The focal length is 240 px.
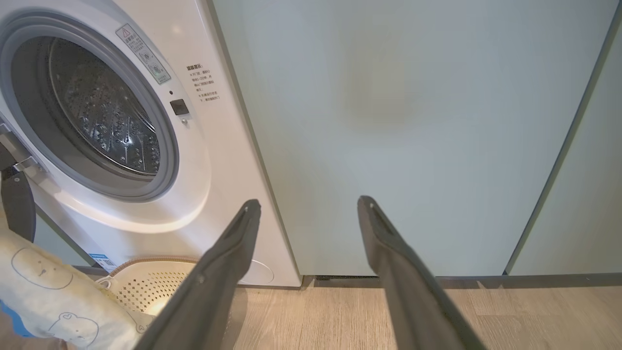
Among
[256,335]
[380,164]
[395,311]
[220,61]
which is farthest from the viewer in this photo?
[256,335]

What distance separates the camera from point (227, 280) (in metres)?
0.073

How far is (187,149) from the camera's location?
401mm

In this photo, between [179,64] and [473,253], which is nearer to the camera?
[179,64]

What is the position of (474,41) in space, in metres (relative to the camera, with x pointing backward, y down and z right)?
(-0.249, -0.149, 0.181)

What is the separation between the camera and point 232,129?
34.4 cm

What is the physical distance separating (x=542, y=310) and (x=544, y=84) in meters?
0.499

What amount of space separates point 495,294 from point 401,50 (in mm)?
584

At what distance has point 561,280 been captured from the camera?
496 millimetres

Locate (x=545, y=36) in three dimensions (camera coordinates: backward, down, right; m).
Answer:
(-0.237, -0.153, 0.256)

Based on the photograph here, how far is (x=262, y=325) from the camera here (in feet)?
1.803

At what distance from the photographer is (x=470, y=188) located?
357 mm

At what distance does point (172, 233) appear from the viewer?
0.515 meters

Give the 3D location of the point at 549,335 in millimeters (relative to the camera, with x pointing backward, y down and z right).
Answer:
(-437, 316, 480)

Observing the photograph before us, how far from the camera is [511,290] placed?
1.707 feet

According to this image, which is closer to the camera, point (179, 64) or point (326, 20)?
point (326, 20)

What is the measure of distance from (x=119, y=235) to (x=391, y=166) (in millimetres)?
632

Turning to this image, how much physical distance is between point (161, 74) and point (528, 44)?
45.9 centimetres

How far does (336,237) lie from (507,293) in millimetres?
430

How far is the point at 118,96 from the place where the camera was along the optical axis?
0.423m

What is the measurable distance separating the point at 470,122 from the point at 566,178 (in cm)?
18.8

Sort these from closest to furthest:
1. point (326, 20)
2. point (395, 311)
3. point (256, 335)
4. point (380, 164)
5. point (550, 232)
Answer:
point (395, 311), point (326, 20), point (380, 164), point (550, 232), point (256, 335)

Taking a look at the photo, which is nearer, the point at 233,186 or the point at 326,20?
the point at 326,20
